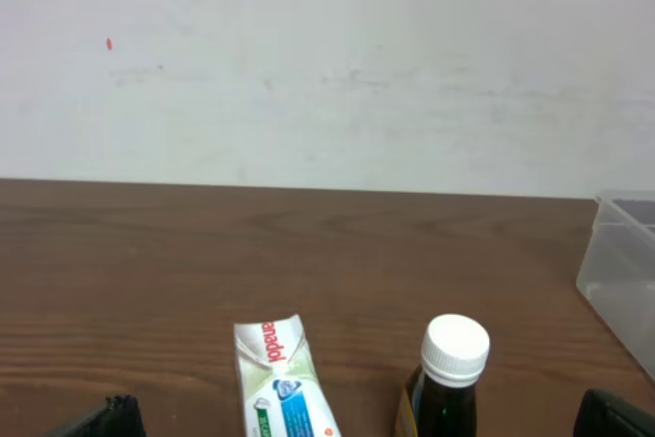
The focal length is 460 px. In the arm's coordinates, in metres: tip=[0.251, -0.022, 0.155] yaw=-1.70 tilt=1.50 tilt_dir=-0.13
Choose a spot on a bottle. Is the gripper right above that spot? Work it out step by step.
Bottle: pixel (435, 433)
Going straight down, the gripper lands: below the image
Error right in the image ≈ 0.053 m
Error up in the image ≈ 0.082 m
Image right, in the arm's axes = (cos(yaw), sin(yaw)) = (cos(-1.70), sin(-1.70)) = (-0.129, -0.992)
Image up, in the arm's axes = (-sin(yaw), cos(yaw)) = (0.992, -0.129)
Move = error right × image right + error up × image up = 0.053 × (-0.129, -0.992) + 0.082 × (0.992, -0.129) = (0.075, -0.063) m
Target = tip + move = (0.251, -0.022) + (0.075, -0.063) = (0.326, -0.085) m
Distance to move = √(0.075² + (-0.063)²) = 0.098 m
Lined up (within 0.02 m)? 0.098 ≥ 0.02, so no
